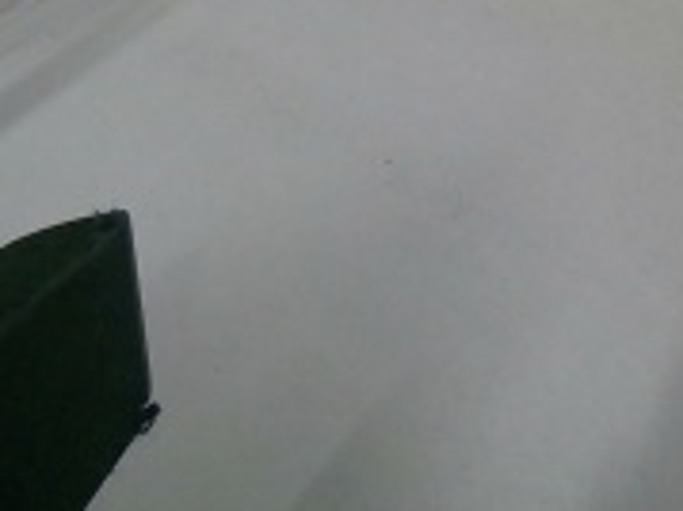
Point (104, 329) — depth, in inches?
3.2 in
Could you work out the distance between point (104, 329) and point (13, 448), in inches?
0.6 in
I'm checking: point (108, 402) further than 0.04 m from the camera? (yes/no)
yes
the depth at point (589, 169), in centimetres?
16.0 cm
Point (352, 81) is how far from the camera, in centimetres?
17.5 cm
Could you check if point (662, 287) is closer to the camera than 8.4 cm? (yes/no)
no
